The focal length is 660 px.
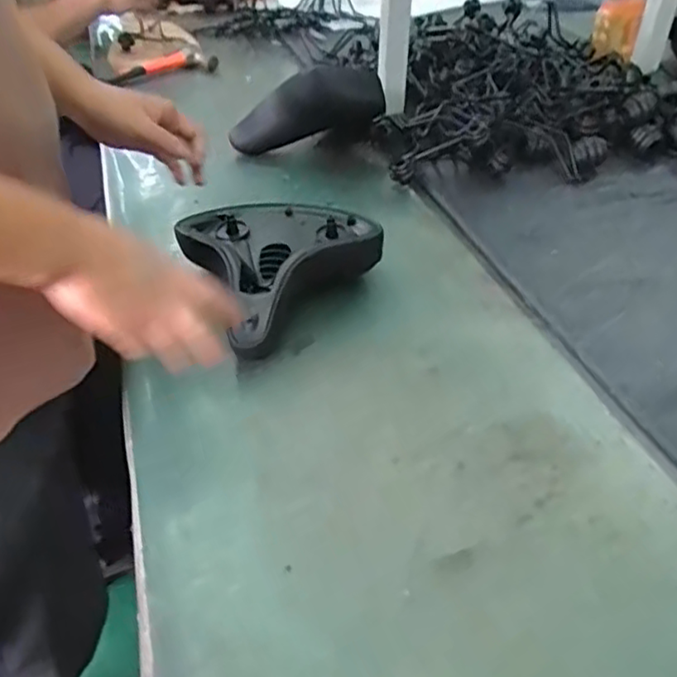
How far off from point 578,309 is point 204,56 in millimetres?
979

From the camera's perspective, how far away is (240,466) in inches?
23.96

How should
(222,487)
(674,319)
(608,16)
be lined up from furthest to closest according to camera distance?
(608,16)
(674,319)
(222,487)

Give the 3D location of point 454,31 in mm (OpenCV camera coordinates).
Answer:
(226, -596, 1279)

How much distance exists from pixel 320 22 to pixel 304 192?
713mm

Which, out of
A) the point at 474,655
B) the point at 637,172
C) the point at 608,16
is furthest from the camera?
the point at 608,16

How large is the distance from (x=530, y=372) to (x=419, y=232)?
11.55 inches

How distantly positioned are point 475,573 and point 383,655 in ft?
0.334

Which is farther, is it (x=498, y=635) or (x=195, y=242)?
(x=195, y=242)

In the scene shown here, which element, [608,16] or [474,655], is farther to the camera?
[608,16]

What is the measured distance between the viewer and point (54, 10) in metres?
1.118

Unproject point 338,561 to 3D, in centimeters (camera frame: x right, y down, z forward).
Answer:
(0.0, 17.7, 52.2)

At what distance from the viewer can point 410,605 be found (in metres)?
0.499

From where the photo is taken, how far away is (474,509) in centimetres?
56.8

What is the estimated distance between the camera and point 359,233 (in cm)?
78.2

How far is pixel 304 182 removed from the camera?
108.4 centimetres

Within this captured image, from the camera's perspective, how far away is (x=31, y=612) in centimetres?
73.6

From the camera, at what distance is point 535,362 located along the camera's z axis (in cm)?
71.1

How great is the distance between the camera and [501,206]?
0.956 metres

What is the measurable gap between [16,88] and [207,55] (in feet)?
2.703

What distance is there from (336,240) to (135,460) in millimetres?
338

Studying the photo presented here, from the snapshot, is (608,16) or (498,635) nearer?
(498,635)

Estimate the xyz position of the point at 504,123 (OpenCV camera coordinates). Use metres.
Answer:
(0.264, -0.342, 1.051)
